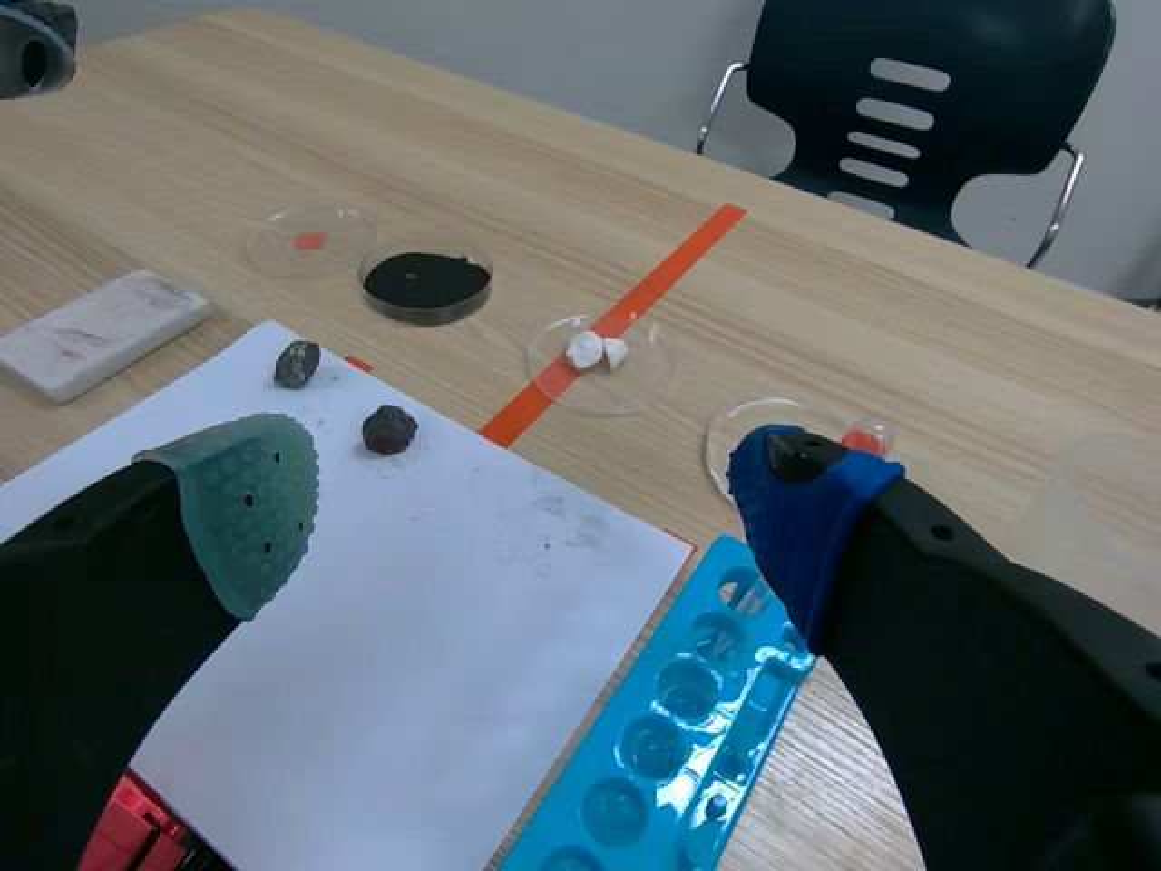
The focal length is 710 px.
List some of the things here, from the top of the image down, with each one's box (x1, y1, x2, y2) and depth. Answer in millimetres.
1. black chair: [697, 0, 1114, 267]; 925 mm
2. clear petri dish: [243, 205, 377, 278]; 506 mm
3. red piece: [479, 205, 746, 448]; 423 mm
4. red piece: [294, 232, 327, 250]; 505 mm
5. petri dish with black powder: [359, 238, 493, 325]; 479 mm
6. white chalk piece: [0, 270, 212, 403]; 404 mm
7. clear petri dish: [526, 316, 675, 416]; 437 mm
8. white paper sheet: [0, 323, 689, 871]; 320 mm
9. white chalk piece: [566, 330, 604, 372]; 426 mm
10. white chalk piece: [604, 338, 628, 372]; 431 mm
11. black rock: [274, 341, 321, 388]; 397 mm
12. clear petri dish: [706, 397, 856, 499]; 411 mm
13. black rock: [363, 406, 417, 455]; 369 mm
14. red piece: [840, 428, 887, 459]; 404 mm
15. clear plastic cup: [1001, 434, 1161, 635]; 375 mm
16. blue plastic tray: [501, 537, 815, 871]; 252 mm

